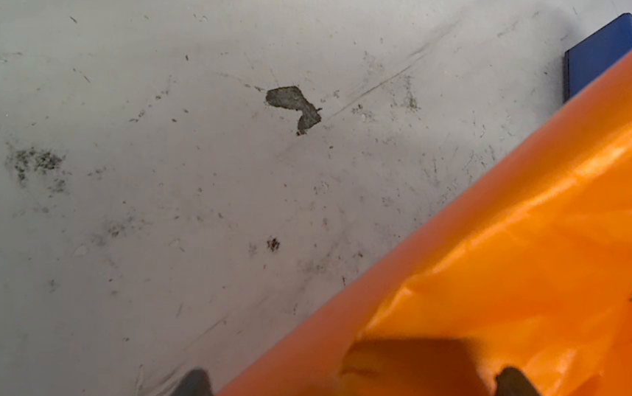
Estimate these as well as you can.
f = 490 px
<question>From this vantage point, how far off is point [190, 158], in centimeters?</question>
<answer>23</answer>
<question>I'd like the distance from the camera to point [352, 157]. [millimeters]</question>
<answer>275</answer>
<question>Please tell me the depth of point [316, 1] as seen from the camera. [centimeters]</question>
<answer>30</answer>
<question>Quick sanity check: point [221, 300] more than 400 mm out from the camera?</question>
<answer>No</answer>
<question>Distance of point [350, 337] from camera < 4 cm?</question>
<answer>No</answer>
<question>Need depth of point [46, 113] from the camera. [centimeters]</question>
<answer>21</answer>
